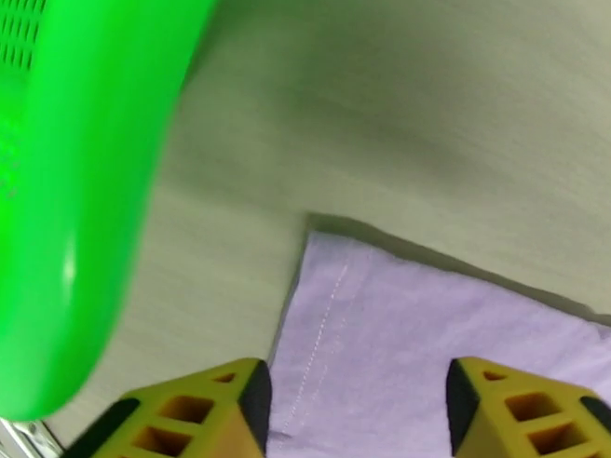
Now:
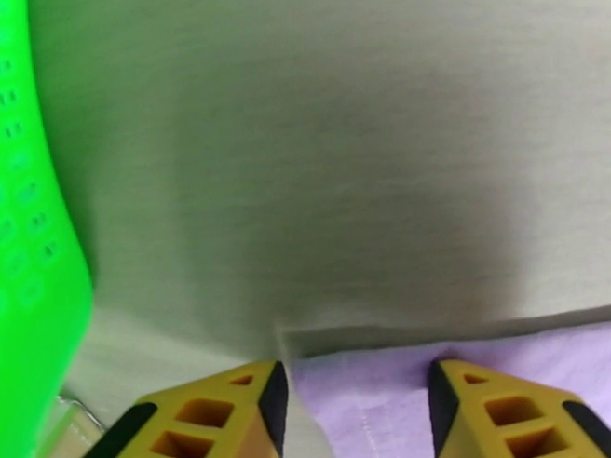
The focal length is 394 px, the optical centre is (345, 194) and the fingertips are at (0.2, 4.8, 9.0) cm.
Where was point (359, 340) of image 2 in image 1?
[360, 232]
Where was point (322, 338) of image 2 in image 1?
[334, 221]
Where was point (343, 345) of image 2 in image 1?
[347, 233]
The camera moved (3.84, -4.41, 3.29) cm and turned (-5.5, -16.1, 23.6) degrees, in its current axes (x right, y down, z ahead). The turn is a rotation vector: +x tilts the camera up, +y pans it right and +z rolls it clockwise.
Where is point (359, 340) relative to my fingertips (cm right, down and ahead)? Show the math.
Same point in image 1: (360, 232)
Lens distortion: small
With the camera's turn undone = (360, 232) rotated by (5.5, 16.1, -23.6) degrees = (479, 163)
Disparity in y = 163 - 340 = -177 px
Pixels from centre = 163 - 194 = -31 px
Depth = (focal length · move down - pixels from centre · move ahead) / disparity = (394 · (-4.41) - (-31) · 3.29) / (-177) = (-1737.54 - (-101.99)) / (-177) = -1635.55 / (-177) = 9.2 cm
Right of the camera ≈ 0.4 cm
Down from the camera ≈ 3.6 cm
Offset = (right, down, depth) - fingertips = (0.4, 3.6, 9.2) - (0.2, 4.8, 9.0) = (0.2, -1.2, 0.2) cm
Between the fingers? maybe
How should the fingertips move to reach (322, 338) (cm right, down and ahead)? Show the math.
Same point in image 1: (334, 221)
Lens distortion: small
With the camera's turn undone = (334, 221) rotated by (5.5, 16.1, -23.6) degrees = (448, 163)
Disparity in y = 163 - 338 = -175 px
Pixels from centre = 163 - 194 = -31 px
Depth = (focal length · move down - pixels from centre · move ahead) / disparity = (394 · (-4.41) - (-31) · 3.29) / (-175) = (-1737.54 - (-101.99)) / (-175) = -1635.55 / (-175) = 9.3 cm
Right of the camera ≈ -0.6 cm
Down from the camera ≈ 3.6 cm
Offset = (right, down, depth) - fingertips = (-0.6, 3.6, 9.3) - (0.2, 4.8, 9.0) = (-0.8, -1.2, 0.3) cm
Between the fingers? maybe
